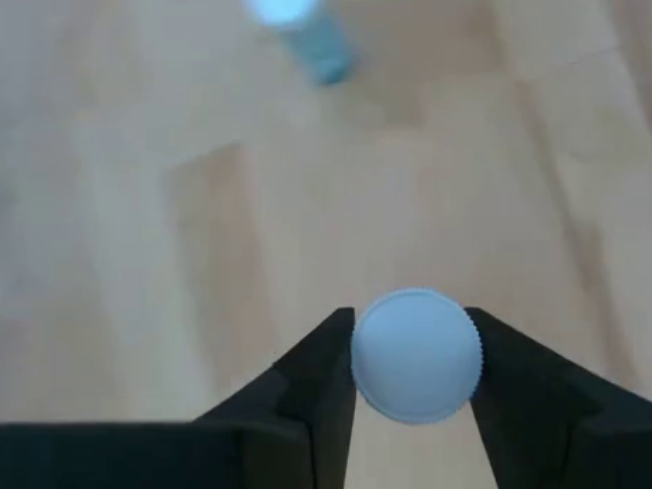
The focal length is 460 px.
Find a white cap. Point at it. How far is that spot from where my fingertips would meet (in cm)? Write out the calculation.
Where the fingertips would meet: at (412, 331), depth ~ 11.0 cm
White cap: at (414, 343), depth ~ 9.1 cm
Ahead = object depth - fingertip depth = 9.1 - 11.0 = -1.9 cm
Right of the fingertips ~ -0.1 cm
Down from the fingertips ~ -0.1 cm
Straight-line distance = sqrt(ahead**2 + right**2 + down**2) = sqrt((-1.9)**2 + (-0.1)**2 + (-0.1)**2) = 1.9 cm
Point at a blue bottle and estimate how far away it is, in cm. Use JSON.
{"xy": [314, 41], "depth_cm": 19.1}
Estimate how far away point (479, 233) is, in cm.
20.7
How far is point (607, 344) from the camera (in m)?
0.193
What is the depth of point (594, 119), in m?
0.199
